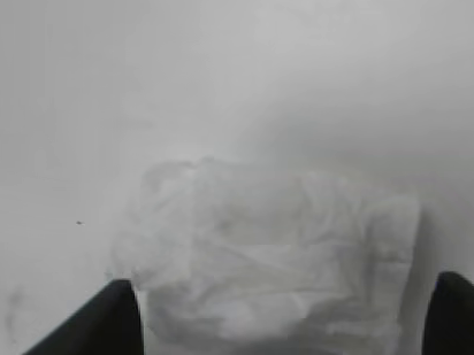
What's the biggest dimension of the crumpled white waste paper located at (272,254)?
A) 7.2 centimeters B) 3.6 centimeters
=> A) 7.2 centimeters
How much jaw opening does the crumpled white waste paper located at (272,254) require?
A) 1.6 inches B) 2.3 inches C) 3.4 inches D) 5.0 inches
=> A) 1.6 inches
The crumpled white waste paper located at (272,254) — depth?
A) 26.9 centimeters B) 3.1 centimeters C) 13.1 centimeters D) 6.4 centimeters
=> C) 13.1 centimeters
